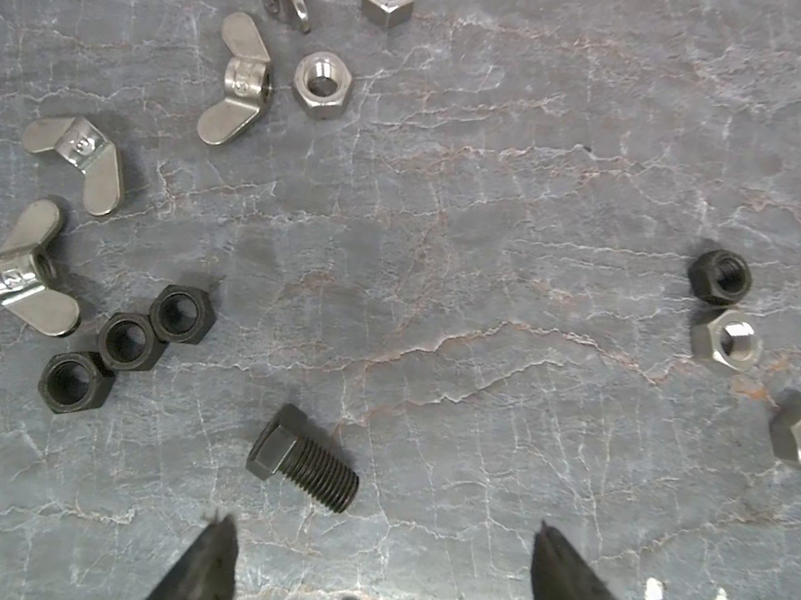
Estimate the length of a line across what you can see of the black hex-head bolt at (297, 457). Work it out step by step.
Real span ~ 4.2 cm
Edge pixels: (262, 431), (353, 498)
Apparent span = sqrt((353 - 262)**2 + (498 - 431)**2) = 113 px
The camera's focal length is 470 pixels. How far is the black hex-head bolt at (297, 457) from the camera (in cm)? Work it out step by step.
Depth = focal length * real span / apparent span = 470 * 4.2 / 113 = 17.5 cm
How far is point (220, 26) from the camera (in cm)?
21.3
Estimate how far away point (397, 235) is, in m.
0.206
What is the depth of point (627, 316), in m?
0.210
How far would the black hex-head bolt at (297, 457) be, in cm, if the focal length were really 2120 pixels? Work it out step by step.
Depth = focal length * real span / apparent span = 2120 * 4.2 / 113 = 78.8 cm
